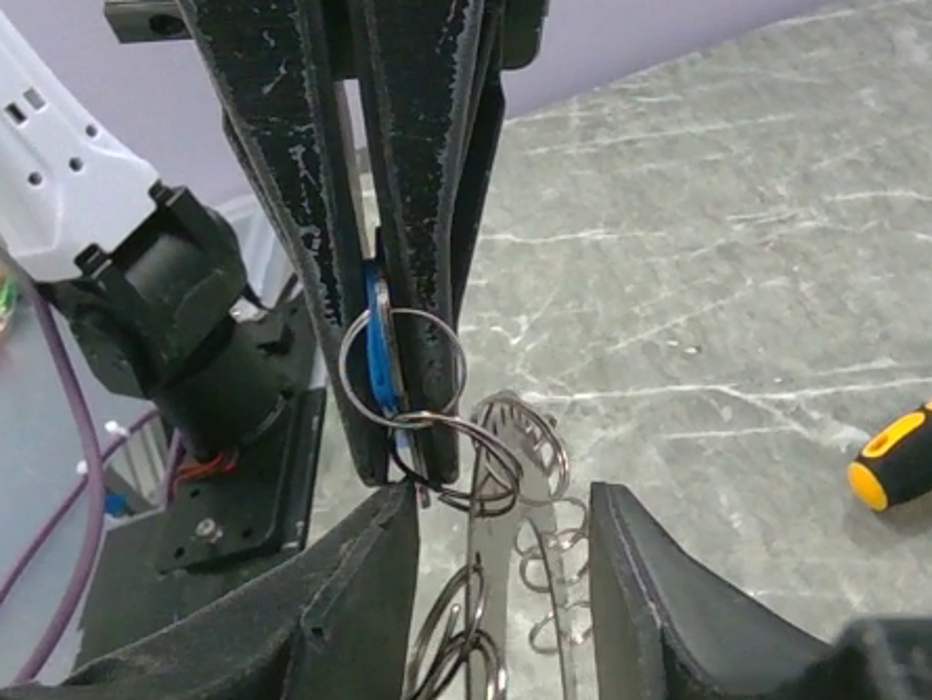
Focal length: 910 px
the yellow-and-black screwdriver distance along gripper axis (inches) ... 5
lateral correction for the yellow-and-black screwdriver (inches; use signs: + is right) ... 6
